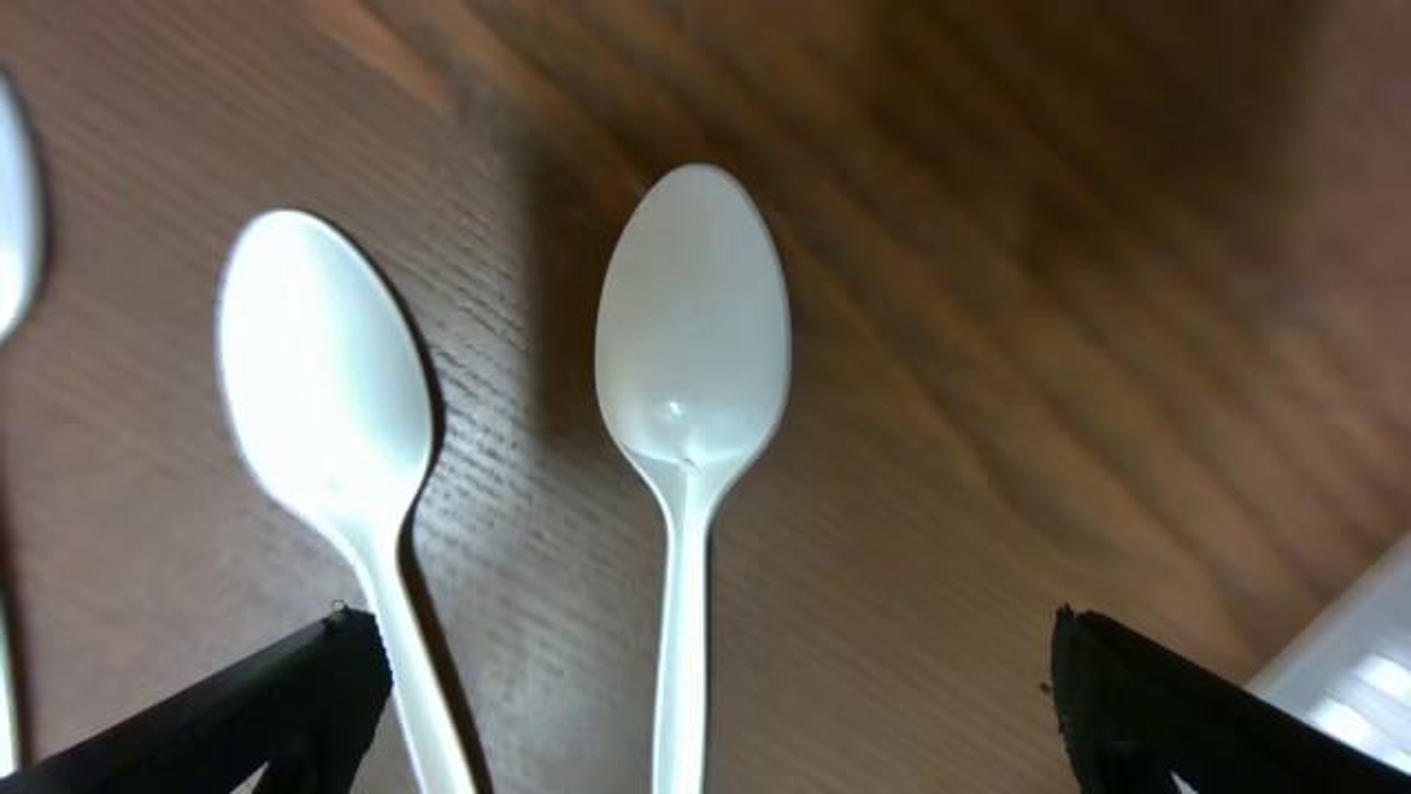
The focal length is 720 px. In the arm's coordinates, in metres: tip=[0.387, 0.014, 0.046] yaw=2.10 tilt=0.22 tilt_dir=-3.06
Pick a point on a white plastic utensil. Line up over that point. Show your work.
White plastic utensil: at (23, 201)
Spot straight below the gripper: (681, 495)
Error right in the picture ≈ -0.115 m
Error up in the picture ≈ 0.057 m
Picture right, in the arm's axes = (cos(yaw), sin(yaw)) = (cos(2.10), sin(2.10)) = (-0.505, 0.863)
Picture up, in the arm's axes = (-sin(yaw), cos(yaw)) = (-0.863, -0.505)
Move = error right * picture right + error up * picture up = -0.115 * (-0.505, 0.863) + 0.057 * (-0.863, -0.505) = (0.009, -0.128) m
Target = tip + move = (0.387, 0.014) + (0.009, -0.128) = (0.396, -0.114) m
Length of the move = sqrt(0.009^2 + (-0.128)^2) = 0.128 m
Lined up already (within 0.02 m)? 0.128 >= 0.02, so no
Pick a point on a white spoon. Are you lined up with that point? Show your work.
White spoon: at (693, 312)
Spot straight below the gripper: (681, 495)
Error right in the picture ≈ 0.002 m
Error up in the picture ≈ 0.038 m
Picture right, in the arm's axes = (cos(yaw), sin(yaw)) = (cos(2.10), sin(2.10)) = (-0.505, 0.863)
Picture up, in the arm's axes = (-sin(yaw), cos(yaw)) = (-0.863, -0.505)
Move = error right * picture right + error up * picture up = 0.002 * (-0.505, 0.863) + 0.038 * (-0.863, -0.505) = (-0.034, -0.017) m
Target = tip + move = (0.387, 0.014) + (-0.034, -0.017) = (0.353, -0.003) m
Length of the move = sqrt((-0.034)^2 + (-0.017)^2) = 0.038 m
Lined up (within 0.02 m)? 0.038 >= 0.02, so no
